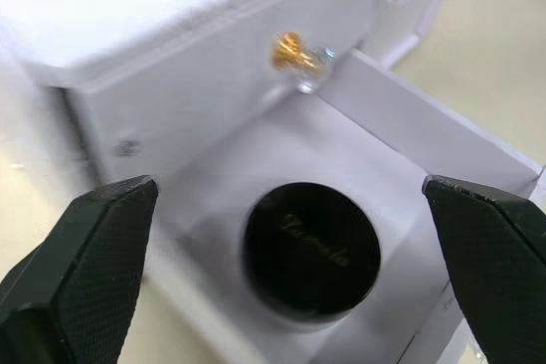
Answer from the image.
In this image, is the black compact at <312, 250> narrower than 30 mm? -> No
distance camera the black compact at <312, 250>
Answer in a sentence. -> It's 142 mm away.
